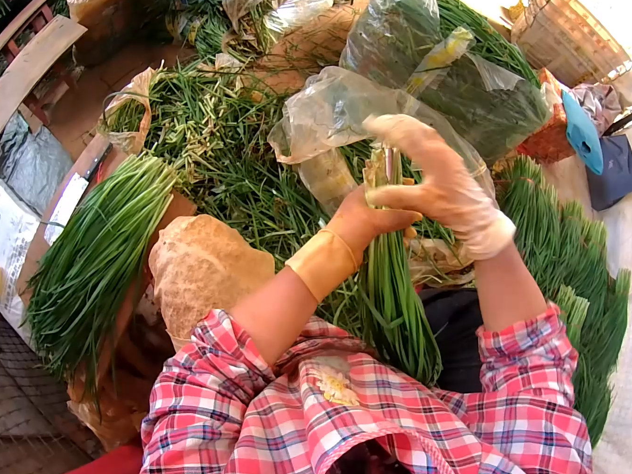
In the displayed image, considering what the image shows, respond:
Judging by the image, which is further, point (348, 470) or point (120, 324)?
point (120, 324)

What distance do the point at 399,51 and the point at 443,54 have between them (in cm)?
10.7

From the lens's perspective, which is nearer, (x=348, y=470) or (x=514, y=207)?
(x=348, y=470)

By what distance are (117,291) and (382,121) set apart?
50.8 cm

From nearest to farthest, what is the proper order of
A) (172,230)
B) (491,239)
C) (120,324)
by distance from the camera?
(491,239) < (172,230) < (120,324)

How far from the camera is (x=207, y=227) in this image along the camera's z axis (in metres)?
0.410

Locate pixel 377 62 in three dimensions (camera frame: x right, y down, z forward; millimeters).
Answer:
(145, -448, 626)

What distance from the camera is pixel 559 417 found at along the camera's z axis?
0.464 feet

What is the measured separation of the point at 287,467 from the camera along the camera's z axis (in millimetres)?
155

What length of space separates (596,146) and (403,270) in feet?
4.096

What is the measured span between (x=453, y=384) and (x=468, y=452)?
265 millimetres

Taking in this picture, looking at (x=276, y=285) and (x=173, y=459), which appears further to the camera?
(x=276, y=285)

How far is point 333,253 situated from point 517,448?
259 mm

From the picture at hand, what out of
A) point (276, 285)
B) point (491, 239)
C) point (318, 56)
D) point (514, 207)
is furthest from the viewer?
point (318, 56)

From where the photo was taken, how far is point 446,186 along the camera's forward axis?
0.761 feet

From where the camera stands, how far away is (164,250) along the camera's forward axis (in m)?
0.369

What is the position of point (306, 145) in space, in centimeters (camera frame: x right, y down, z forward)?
(-2.1, -17.7, 54.1)

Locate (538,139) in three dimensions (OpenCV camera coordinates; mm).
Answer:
(972, -448, 942)

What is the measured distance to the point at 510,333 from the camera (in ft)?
0.750

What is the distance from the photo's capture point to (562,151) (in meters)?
0.936

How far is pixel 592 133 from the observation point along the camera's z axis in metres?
0.751

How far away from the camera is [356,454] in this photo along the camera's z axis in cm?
17.4

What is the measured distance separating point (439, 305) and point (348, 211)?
1.220 ft
